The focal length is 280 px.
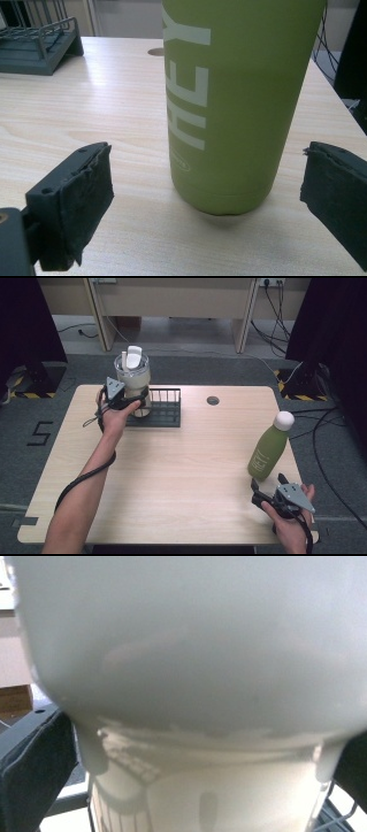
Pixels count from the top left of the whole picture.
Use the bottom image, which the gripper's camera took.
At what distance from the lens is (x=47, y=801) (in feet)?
0.25

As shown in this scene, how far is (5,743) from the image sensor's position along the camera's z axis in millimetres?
66

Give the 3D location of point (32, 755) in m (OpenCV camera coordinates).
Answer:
(-0.039, 0.016, 0.069)

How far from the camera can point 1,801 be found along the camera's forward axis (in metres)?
0.06

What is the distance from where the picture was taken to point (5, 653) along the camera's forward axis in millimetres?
1210

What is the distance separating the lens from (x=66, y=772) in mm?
88

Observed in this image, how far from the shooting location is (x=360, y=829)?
254mm

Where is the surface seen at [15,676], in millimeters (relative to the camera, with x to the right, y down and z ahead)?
(-790, -84, 1271)

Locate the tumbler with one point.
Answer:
(212, 665)

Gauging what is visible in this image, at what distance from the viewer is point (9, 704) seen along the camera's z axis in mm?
1626
